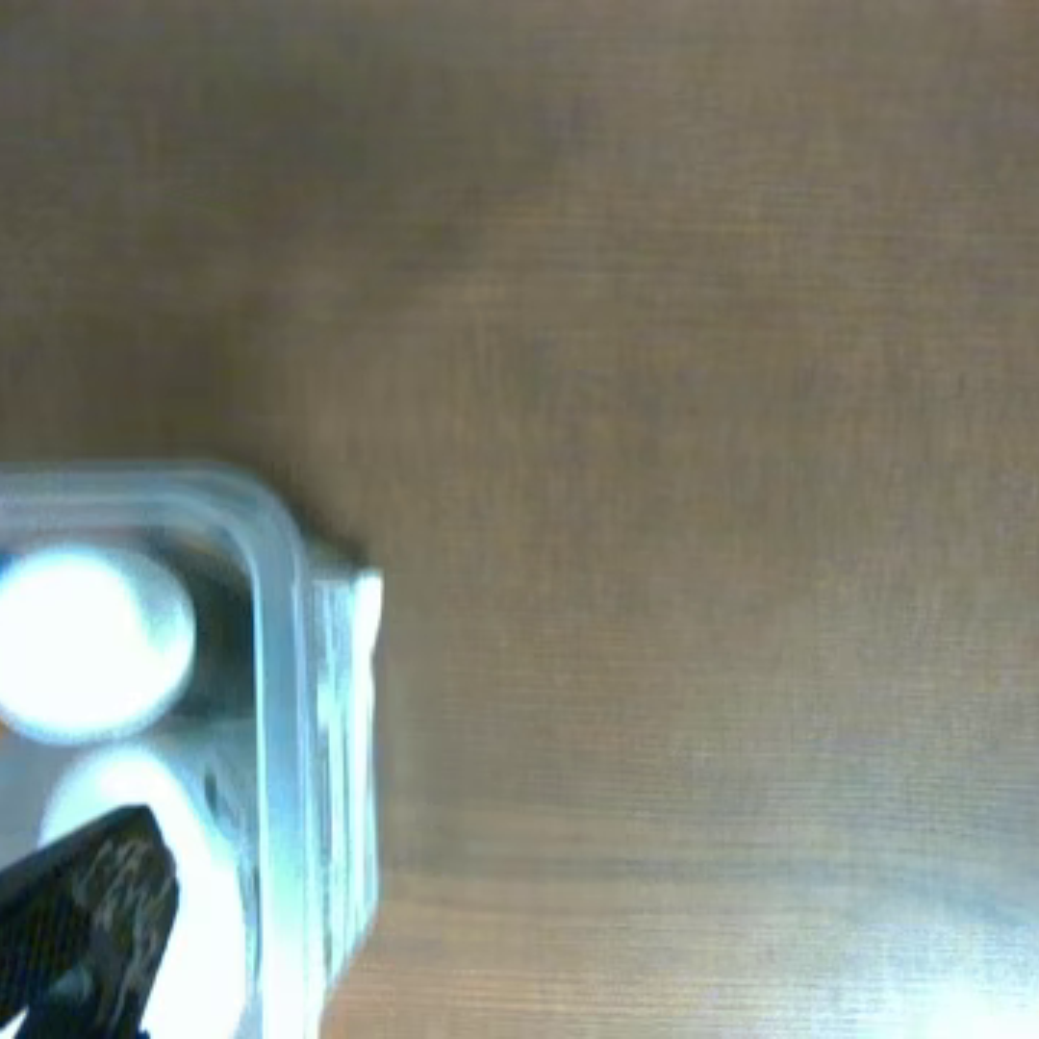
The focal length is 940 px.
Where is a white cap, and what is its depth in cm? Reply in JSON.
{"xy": [85, 630], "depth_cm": 15.6}
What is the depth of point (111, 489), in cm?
17.3
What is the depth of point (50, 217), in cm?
28.1
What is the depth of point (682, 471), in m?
0.276
